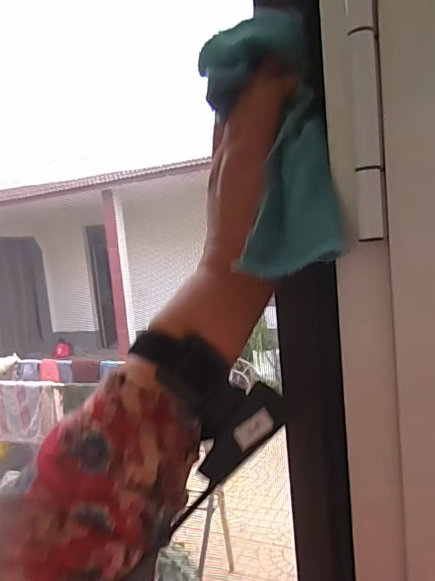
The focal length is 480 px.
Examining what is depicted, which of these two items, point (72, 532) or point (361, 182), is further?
point (361, 182)

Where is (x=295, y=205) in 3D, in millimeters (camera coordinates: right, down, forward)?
(45, -49, 277)

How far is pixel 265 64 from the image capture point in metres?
0.31

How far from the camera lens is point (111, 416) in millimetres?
255

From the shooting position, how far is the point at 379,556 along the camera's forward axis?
0.30m

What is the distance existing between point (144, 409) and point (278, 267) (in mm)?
110

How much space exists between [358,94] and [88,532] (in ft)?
0.86

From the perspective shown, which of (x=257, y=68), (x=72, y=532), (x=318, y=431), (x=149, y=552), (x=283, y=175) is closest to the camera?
(x=72, y=532)

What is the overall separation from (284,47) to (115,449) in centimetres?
26.4

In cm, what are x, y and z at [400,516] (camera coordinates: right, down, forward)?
(11.0, 13.6, 28.6)

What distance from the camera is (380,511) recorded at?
294 mm

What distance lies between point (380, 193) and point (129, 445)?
7.53 inches

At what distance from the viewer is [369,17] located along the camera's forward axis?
0.26 metres

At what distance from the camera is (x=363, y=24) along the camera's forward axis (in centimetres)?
25.6

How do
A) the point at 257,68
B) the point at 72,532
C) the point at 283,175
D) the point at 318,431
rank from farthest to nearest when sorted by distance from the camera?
1. the point at 318,431
2. the point at 257,68
3. the point at 283,175
4. the point at 72,532

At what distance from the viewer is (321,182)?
274 millimetres

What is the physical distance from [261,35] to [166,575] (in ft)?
5.94

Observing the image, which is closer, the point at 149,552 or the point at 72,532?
the point at 72,532

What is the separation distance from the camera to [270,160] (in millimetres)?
291

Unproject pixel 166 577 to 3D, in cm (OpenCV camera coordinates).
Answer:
(-18.2, 101.6, 166.1)

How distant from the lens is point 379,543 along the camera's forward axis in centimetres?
29.5
